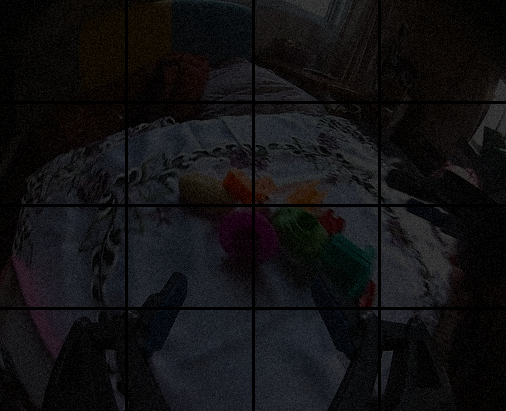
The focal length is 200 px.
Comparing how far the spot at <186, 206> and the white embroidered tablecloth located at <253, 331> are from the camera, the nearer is the white embroidered tablecloth located at <253, 331>.
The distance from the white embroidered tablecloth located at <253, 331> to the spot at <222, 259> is 7.5 centimeters.
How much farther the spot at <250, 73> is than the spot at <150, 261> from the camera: 31.8 centimeters.
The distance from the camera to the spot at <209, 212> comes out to 21.5 centimeters.
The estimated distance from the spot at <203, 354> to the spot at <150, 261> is 10.0 centimeters.
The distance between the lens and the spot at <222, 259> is 18.8 centimeters.
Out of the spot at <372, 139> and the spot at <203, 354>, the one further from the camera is the spot at <372, 139>.
